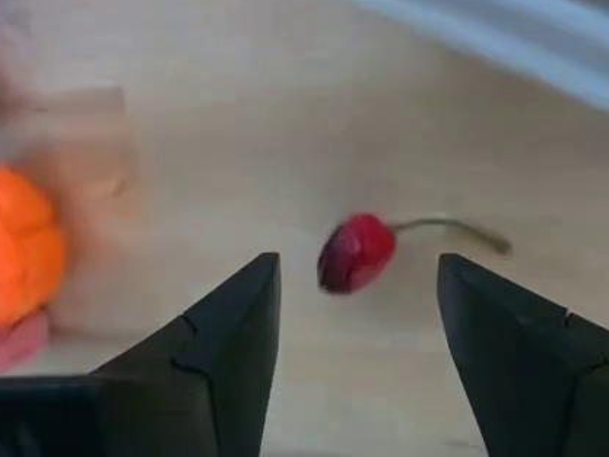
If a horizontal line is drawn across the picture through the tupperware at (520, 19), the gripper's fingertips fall below it.
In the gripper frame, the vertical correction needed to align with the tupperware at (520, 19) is 2 inches up.
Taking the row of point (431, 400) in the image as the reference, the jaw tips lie above it.
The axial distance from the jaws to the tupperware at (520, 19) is 1 inch.
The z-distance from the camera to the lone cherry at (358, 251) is 5 inches.
